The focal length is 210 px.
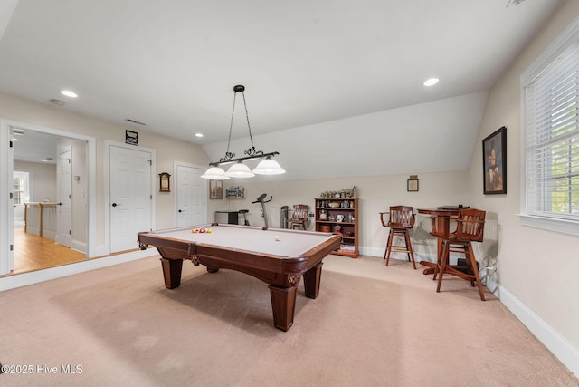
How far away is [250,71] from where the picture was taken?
2279 millimetres

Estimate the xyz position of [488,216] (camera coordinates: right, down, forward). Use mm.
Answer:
(2522, 287, 2703)

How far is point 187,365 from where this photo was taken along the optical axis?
1479mm

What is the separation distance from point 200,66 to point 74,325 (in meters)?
2.72

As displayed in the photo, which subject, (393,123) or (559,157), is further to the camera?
(393,123)

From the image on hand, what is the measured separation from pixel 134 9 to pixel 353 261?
13.6 ft

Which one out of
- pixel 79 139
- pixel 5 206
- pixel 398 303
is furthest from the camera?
pixel 79 139

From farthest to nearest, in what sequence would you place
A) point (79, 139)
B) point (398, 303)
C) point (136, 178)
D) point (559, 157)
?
point (136, 178) > point (79, 139) > point (398, 303) > point (559, 157)

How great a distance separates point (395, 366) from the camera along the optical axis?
4.82 feet

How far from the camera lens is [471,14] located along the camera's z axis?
5.20ft

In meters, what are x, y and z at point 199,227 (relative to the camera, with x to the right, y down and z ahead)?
(-1.41, 0.53, 3.34)

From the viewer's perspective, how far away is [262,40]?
1835mm

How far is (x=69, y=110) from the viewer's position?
11.1ft

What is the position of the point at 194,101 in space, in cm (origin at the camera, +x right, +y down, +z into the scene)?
(-134, -130, 299)

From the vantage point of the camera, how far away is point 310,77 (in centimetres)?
241

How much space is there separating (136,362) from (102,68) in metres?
2.75

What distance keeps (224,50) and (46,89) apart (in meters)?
2.61

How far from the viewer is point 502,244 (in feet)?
7.76

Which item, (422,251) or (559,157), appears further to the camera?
(422,251)

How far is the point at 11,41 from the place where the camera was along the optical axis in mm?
1859

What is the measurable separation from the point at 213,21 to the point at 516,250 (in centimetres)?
345

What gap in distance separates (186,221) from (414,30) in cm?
538

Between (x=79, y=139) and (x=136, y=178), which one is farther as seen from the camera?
(x=136, y=178)
